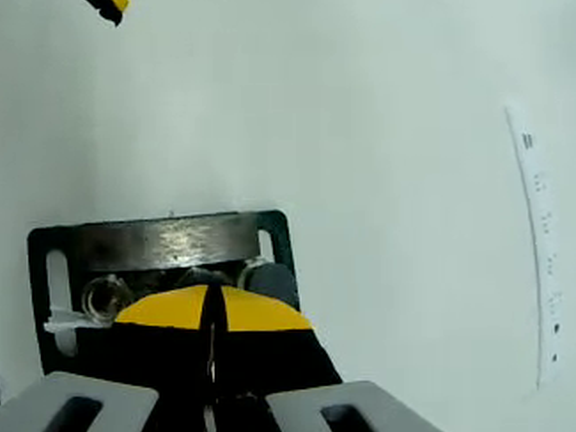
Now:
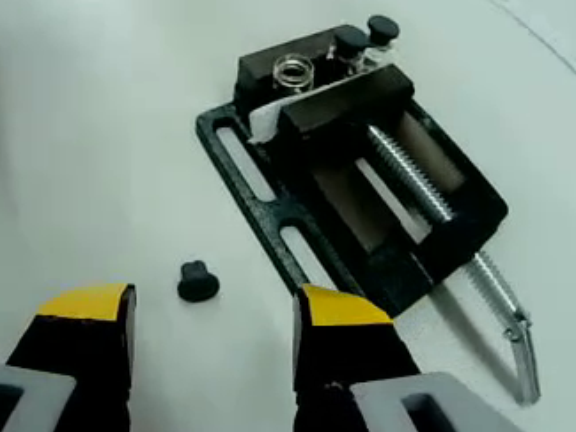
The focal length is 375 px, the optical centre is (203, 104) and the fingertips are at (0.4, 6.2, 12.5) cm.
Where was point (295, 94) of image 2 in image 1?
[92, 322]
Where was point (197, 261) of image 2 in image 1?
out of view
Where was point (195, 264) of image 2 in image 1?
out of view
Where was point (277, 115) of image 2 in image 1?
[75, 334]
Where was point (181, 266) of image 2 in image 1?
out of view
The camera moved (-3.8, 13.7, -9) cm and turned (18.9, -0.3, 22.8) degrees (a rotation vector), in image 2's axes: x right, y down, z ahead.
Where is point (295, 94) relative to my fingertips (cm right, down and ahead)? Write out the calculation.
In image 1: (92, 322)
Lens distortion: too large to triangulate
Depth ≈ 18.1 cm
Right of the camera = (x − centre x) × depth ÷ focal length = (295 − 203) × 18.1 ÷ 375 = 4.4 cm
Down from the camera = (y − centre y) × depth ÷ focal length = (94 − 104) × 18.1 ÷ 375 = -0.5 cm
Offset = (right, down, depth) − fingertips = (4.4, -0.5, 18.1) − (0.4, 6.2, 12.5) = (4.0, -6.7, 5.6) cm
Between the fingers? no
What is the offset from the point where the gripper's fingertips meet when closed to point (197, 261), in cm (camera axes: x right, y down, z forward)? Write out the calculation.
In image 1: out of view, so can't triangulate
Depth ≈ 16.4 cm
Right of the camera ≈ -0.3 cm
Down from the camera ≈ 7.3 cm
Offset = (right, down, depth) − fingertips = (-0.3, 7.3, 16.4) − (0.4, 6.2, 12.5) = (-0.7, 1.1, 3.9) cm
Between the fingers? no
